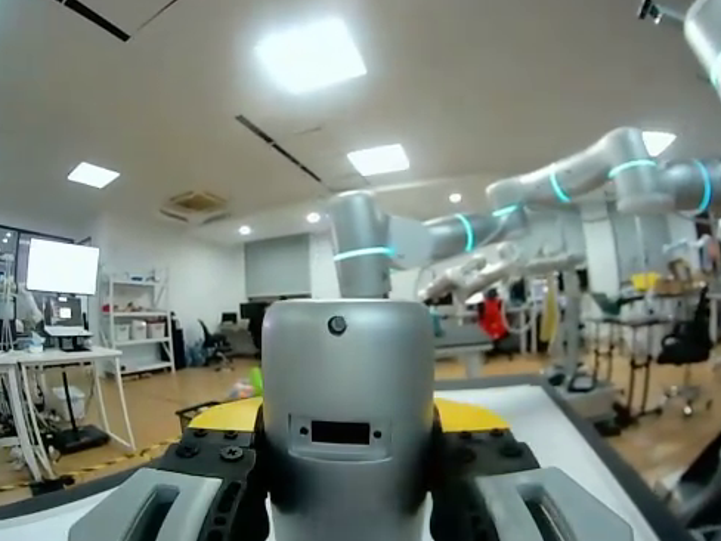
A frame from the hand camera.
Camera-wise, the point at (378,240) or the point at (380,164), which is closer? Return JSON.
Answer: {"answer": "point at (378,240)"}
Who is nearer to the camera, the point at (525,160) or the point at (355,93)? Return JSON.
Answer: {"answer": "point at (355,93)"}
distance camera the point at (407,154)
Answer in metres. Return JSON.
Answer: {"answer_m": 3.36}
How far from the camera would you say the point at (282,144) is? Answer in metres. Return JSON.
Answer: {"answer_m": 2.94}
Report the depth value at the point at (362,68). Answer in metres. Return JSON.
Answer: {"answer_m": 1.86}
